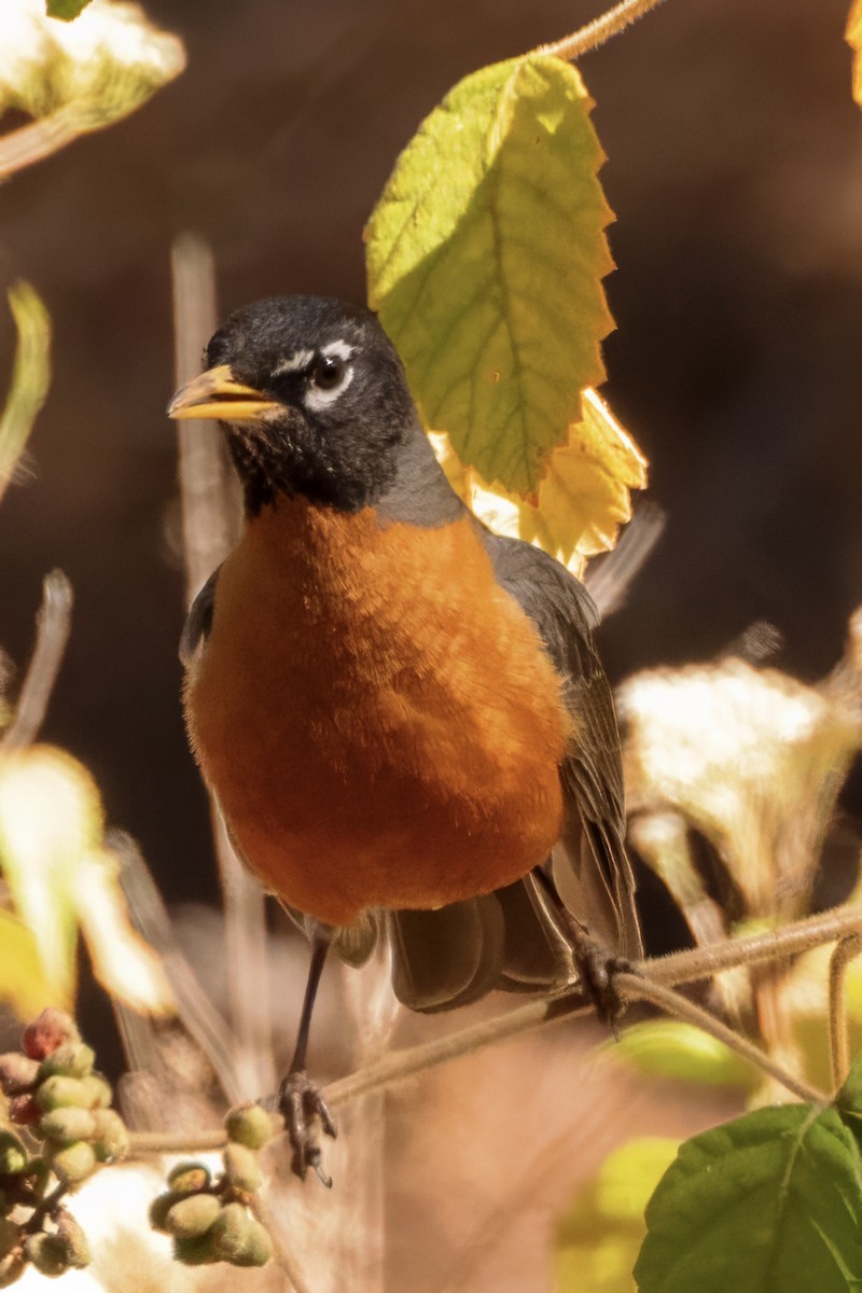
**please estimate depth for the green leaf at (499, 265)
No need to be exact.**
42 centimeters.

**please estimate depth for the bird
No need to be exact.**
43 centimeters.

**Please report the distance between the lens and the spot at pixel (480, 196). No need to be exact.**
42 centimeters.

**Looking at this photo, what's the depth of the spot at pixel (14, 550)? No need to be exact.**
62 centimeters.

